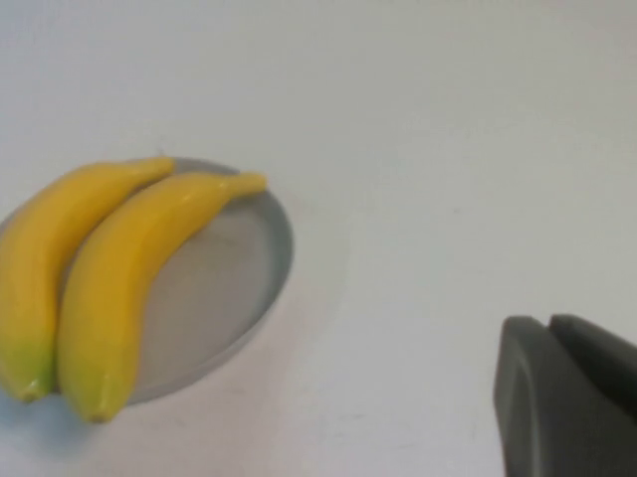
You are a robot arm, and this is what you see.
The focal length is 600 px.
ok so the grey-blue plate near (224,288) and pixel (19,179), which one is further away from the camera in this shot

That's pixel (19,179).

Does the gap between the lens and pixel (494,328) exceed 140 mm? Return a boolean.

True

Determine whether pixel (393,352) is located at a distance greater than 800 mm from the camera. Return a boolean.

False

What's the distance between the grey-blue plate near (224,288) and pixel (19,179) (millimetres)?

It comes to 171 mm.

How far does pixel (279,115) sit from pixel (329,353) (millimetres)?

They're about 211 mm apart.

